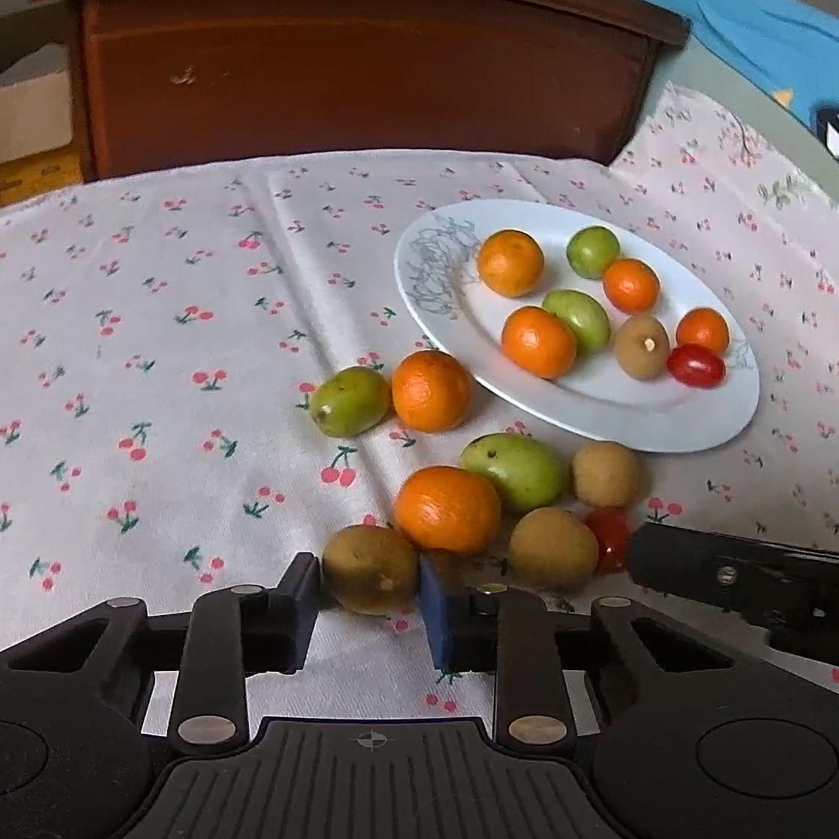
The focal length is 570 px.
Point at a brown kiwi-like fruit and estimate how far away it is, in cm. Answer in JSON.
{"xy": [370, 569], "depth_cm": 15.2}
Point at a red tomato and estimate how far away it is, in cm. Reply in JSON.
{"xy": [608, 535], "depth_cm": 17.6}
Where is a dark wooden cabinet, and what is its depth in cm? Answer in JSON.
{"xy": [358, 73], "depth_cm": 32.9}
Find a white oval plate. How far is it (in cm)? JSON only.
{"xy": [601, 406], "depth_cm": 22.6}
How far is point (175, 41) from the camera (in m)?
0.27
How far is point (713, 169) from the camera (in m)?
0.36
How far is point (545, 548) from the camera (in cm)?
16.8
